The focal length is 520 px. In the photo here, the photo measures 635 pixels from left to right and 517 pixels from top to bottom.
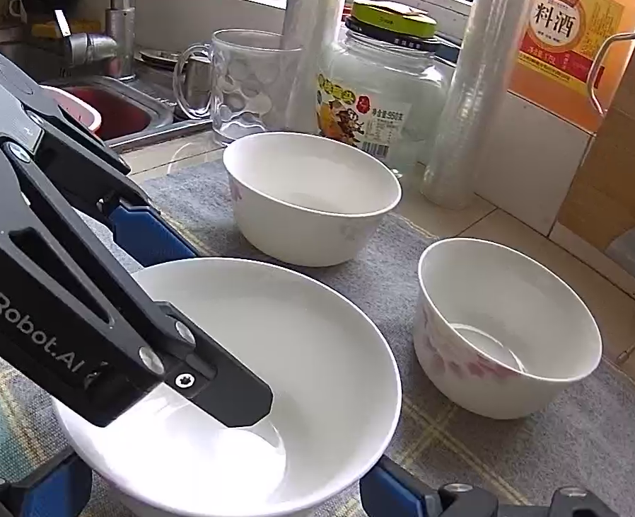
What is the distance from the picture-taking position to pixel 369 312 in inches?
11.49

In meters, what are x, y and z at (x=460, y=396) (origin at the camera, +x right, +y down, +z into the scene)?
(0.071, 0.064, 0.243)

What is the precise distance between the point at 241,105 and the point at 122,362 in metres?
0.379

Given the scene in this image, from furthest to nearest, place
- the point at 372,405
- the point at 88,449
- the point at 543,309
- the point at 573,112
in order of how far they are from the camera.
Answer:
the point at 573,112, the point at 543,309, the point at 372,405, the point at 88,449

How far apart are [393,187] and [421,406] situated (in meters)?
0.140

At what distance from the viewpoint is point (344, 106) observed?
1.385 ft

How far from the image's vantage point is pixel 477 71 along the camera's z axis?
0.395 m

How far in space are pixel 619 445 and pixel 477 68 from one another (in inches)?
11.46

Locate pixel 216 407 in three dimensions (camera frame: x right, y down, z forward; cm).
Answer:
(-2.5, 3.7, 12.7)

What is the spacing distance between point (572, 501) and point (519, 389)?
0.472ft

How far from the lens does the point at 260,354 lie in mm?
180

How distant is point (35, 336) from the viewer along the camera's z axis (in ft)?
0.258

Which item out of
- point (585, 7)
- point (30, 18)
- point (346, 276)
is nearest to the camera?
point (346, 276)

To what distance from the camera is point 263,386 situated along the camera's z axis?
0.133 meters

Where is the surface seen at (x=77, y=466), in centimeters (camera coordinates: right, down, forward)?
(-5.7, 4.9, 11.0)

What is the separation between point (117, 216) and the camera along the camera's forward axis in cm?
17.7

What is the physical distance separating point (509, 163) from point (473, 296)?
0.214 meters

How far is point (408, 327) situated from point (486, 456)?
0.284 ft

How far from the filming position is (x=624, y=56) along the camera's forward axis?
0.370 meters

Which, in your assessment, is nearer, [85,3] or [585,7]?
[585,7]

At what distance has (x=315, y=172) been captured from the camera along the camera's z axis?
36.6 cm

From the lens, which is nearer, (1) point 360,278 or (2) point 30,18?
(1) point 360,278

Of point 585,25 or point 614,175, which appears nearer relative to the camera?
point 614,175
